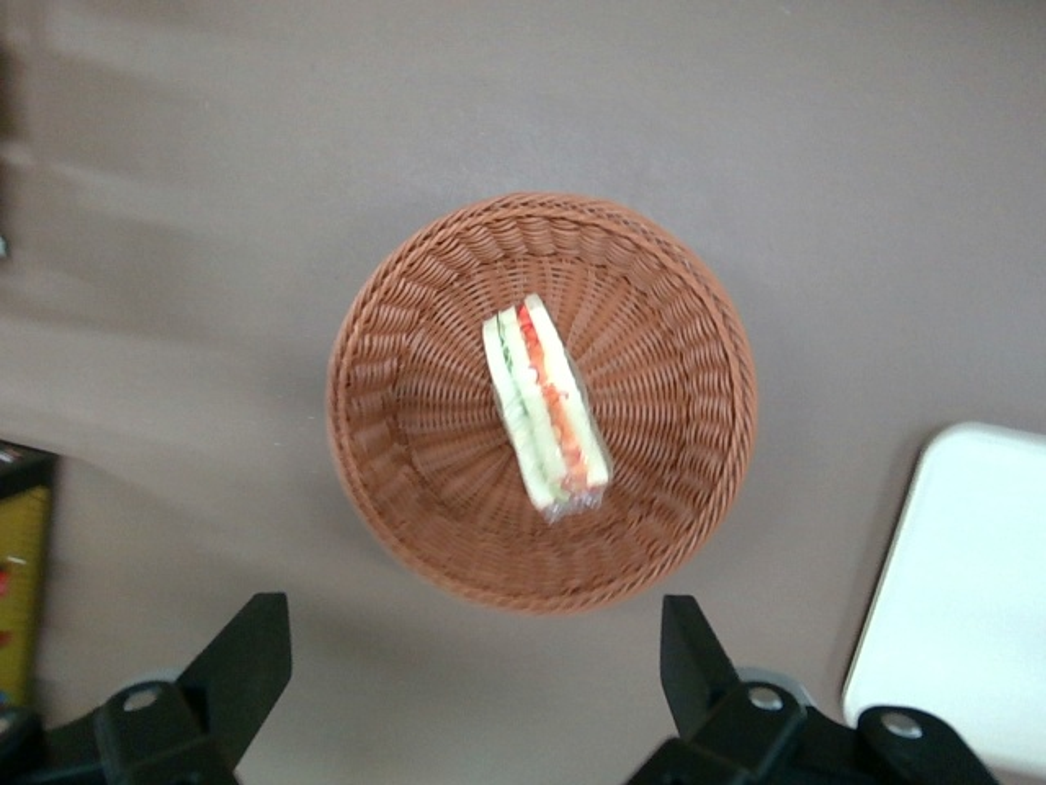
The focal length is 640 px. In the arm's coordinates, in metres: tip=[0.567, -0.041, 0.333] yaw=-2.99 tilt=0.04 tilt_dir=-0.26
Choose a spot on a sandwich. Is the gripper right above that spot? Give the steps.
Sandwich: at (546, 409)
Where the gripper would land: (519, 432)
Gap right in the image ≈ 0.017 m
Gap up in the image ≈ 0.013 m
Image right, in the arm's axes = (cos(yaw), sin(yaw)) = (cos(-2.99), sin(-2.99)) = (-0.989, -0.151)
Image up, in the arm's axes = (-sin(yaw), cos(yaw)) = (0.151, -0.989)
Move = gap right * image right + gap up * image up = 0.017 * (-0.989, -0.151) + 0.013 * (0.151, -0.989) = (-0.015, -0.015) m
New position = tip + move = (0.567, -0.041) + (-0.015, -0.015) = (0.552, -0.056) m
Distance to move = sqrt((-0.015)^2 + (-0.015)^2) = 0.021 m
Lined up (within 0.02 m)? 0.021 >= 0.02, so no
